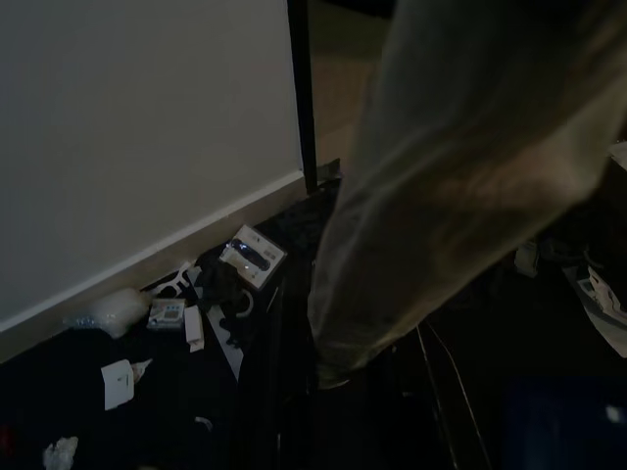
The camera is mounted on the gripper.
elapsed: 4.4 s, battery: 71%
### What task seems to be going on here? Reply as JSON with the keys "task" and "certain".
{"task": "unclear, possibly tidying scattered items off the floor", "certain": false}

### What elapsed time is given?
4.4 s

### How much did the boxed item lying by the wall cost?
Can't tell from the photo.

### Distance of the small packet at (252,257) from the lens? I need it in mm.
688

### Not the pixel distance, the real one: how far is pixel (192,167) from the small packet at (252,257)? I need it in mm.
192

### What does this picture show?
A dim view of a dark floor beside a pale wall, with small items and packaging scattered along the baseboard and a large blurry pale shape in the foreground.

